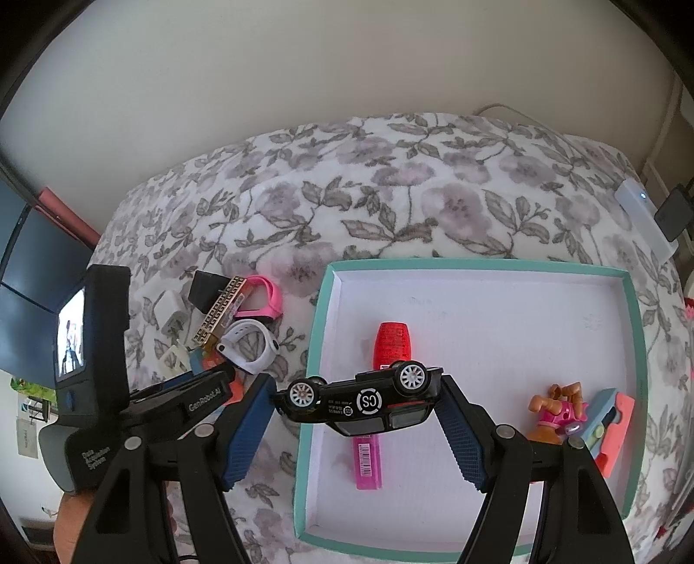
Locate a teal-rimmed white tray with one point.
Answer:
(477, 267)

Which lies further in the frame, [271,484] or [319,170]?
[319,170]

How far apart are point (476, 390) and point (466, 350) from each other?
0.107 feet

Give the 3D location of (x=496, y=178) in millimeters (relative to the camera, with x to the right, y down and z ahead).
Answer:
(163, -143, 244)

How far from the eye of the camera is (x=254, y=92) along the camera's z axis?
33.8 cm

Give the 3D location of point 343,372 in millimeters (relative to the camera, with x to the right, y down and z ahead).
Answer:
(-7, 54, 211)

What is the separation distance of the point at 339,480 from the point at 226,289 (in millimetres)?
201

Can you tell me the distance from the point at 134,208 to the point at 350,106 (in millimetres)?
584

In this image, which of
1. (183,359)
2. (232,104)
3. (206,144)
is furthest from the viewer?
(206,144)

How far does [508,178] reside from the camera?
0.791 ft

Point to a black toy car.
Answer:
[360,399]

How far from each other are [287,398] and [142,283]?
41.5 centimetres

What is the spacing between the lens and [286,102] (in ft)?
1.17

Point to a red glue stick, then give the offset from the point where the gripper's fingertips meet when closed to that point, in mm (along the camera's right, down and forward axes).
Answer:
(392, 343), offset (28, -9, 61)

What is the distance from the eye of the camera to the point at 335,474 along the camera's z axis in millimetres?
181

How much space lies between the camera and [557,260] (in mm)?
198

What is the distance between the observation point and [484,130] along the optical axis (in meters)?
0.28

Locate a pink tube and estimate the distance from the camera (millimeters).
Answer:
(368, 460), 171 millimeters

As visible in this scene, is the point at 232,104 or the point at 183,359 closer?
the point at 183,359

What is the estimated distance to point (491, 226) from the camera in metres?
0.23

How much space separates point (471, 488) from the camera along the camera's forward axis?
152 mm
